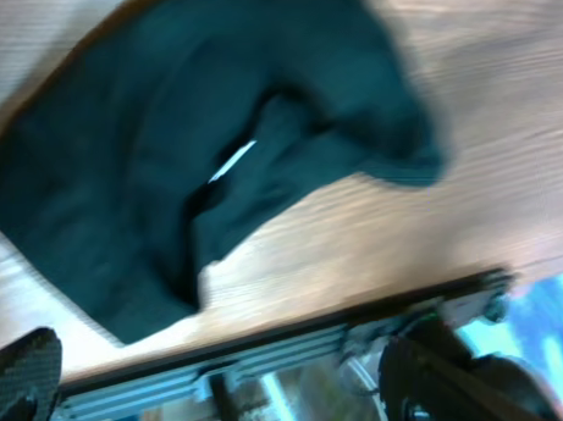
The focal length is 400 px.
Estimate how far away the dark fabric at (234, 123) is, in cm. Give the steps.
Actual size ≈ 26.9 cm
Endpoints: (14, 244), (388, 40)
Apparent size = √((388 − 14)² + (244 − 40)²) = 426 px
Distance = focal length × actual size / apparent size = 400 × 26.9 / 426 = 25.3 cm
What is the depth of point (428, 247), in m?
0.43
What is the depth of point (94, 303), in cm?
26.2
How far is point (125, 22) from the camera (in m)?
0.21
